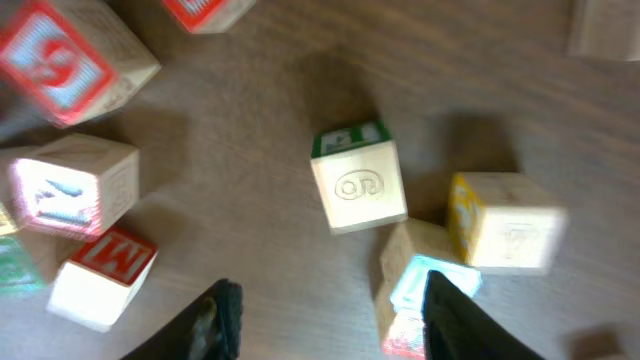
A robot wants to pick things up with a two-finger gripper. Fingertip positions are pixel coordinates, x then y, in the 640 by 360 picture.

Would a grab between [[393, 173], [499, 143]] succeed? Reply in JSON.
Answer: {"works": false, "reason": "finger_hits_object"}

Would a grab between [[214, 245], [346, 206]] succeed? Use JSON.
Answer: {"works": false, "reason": "finger_hits_object"}

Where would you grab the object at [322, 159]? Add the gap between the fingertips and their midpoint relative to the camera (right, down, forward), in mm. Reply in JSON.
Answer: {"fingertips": [[298, 178], [417, 150]], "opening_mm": 53, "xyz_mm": [16, -7, 142]}

